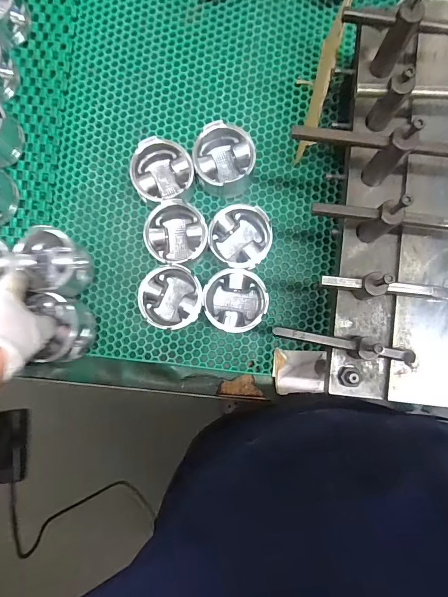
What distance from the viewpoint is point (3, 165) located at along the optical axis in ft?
1.65

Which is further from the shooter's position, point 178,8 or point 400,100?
point 178,8

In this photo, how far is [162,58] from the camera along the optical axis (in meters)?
0.52

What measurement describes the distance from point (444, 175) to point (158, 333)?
0.37 metres

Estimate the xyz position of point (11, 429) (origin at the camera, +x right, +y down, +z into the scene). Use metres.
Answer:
(-0.215, 0.133, 0.358)

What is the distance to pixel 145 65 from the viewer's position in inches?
20.55

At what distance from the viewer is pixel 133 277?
0.49 meters

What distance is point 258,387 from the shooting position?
1.569ft

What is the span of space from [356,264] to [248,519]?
267 millimetres

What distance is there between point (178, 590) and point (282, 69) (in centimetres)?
59.4

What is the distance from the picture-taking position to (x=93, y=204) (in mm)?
502

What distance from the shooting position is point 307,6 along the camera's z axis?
53.5cm

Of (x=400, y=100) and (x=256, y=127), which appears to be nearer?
(x=400, y=100)

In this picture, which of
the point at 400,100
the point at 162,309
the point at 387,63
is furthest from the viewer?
the point at 162,309

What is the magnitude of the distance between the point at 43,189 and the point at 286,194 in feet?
1.10

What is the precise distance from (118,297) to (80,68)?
13.04 inches

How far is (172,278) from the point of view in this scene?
47.7cm

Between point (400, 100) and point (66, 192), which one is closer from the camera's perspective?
point (400, 100)

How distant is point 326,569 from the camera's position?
17.0cm

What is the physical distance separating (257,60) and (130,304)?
0.39 metres

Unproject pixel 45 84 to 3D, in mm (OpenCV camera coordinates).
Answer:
(-251, -300, 519)

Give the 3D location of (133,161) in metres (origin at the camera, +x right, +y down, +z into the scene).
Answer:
(-0.113, -0.171, 0.458)

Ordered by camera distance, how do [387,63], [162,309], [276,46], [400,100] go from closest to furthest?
[400,100], [387,63], [162,309], [276,46]
